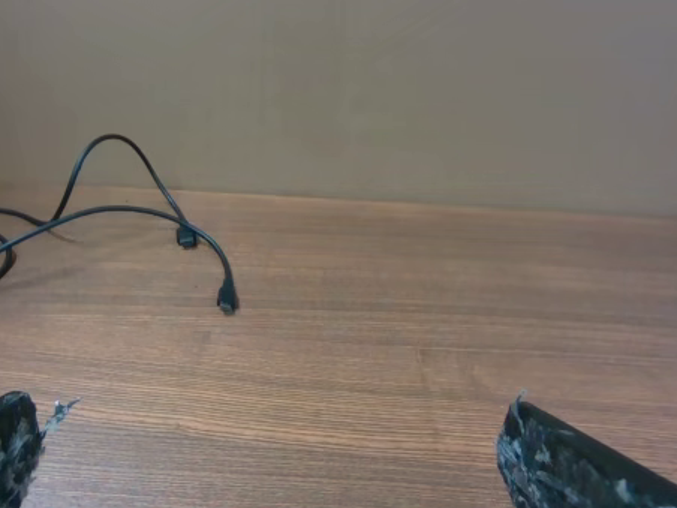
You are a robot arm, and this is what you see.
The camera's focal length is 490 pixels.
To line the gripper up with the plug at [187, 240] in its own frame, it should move 0.093 m to the left and 0.143 m down.
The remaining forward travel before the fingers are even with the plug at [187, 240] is 0.391 m.
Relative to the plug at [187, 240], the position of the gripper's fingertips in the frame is lower.
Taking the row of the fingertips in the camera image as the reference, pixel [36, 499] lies below it.
